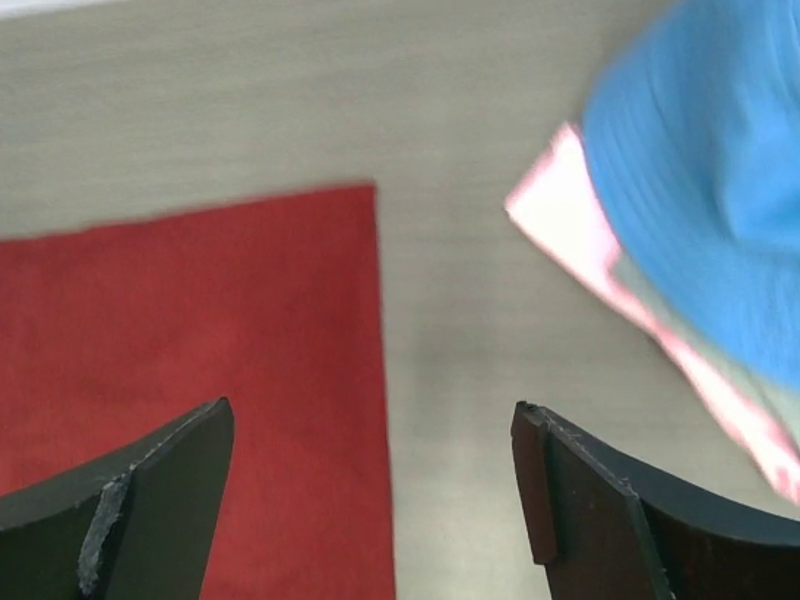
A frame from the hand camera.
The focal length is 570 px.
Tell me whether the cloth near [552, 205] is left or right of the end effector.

right

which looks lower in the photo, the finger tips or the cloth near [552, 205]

the finger tips

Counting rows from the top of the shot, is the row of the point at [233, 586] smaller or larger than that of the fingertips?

larger

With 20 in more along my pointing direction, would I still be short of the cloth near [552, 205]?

no

